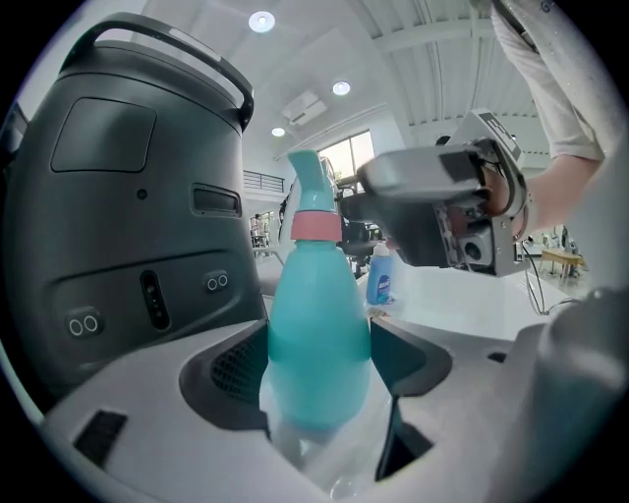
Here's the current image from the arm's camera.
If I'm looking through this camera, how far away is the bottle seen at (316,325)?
Around 6.6cm
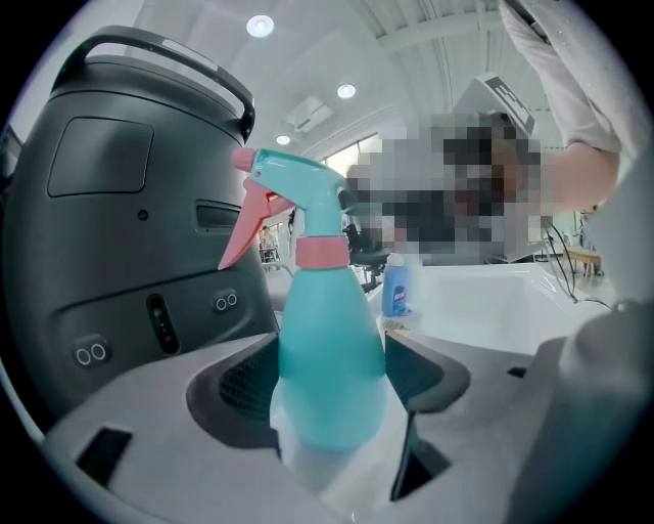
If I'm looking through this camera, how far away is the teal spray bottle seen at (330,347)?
Around 6.6cm
